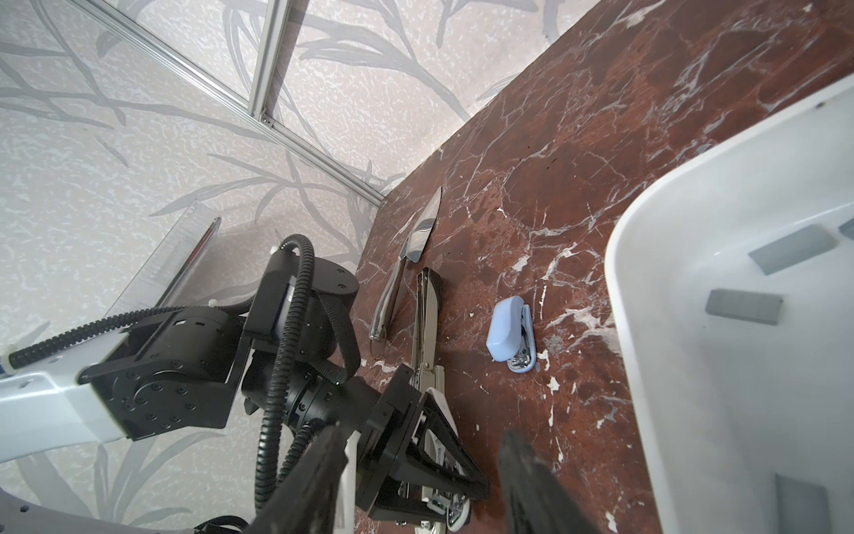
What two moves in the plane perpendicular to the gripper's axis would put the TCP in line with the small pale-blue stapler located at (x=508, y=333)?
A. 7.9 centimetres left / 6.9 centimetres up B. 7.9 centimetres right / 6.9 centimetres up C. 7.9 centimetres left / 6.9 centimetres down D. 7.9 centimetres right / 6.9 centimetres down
D
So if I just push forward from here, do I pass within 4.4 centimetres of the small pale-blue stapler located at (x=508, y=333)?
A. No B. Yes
A
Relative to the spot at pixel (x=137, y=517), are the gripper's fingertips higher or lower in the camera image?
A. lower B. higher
B
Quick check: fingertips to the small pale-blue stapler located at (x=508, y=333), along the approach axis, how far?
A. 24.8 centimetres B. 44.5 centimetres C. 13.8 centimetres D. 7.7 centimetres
C
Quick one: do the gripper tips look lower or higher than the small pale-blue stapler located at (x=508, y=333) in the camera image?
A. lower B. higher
A
